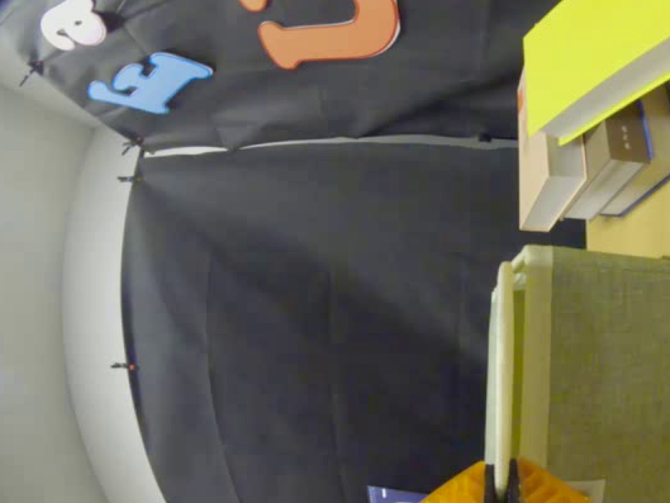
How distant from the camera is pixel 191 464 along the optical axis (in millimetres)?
1034

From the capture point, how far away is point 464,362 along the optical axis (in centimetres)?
86.8

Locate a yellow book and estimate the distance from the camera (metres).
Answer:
(630,36), 0.210 metres

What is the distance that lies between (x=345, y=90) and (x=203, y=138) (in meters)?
0.554

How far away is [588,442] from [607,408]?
1.7 cm

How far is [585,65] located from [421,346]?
2.551 feet

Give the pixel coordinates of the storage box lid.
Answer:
(503, 371)

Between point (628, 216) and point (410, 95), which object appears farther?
point (410, 95)

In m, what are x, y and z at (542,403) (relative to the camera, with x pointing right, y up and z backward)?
(0.068, -0.060, -0.117)

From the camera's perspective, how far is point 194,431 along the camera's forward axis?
3.416ft

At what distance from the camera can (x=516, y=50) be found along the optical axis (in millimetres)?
591

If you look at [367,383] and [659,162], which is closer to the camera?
[659,162]

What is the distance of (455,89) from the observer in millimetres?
763

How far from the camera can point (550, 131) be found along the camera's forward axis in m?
0.332

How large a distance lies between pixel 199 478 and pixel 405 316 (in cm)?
87.6

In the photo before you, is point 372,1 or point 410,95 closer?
point 372,1

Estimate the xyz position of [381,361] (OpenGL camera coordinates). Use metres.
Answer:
(0.101, -0.293, -0.926)

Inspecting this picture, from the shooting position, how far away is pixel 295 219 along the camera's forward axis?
3.456 ft

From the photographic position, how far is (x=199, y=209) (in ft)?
3.855
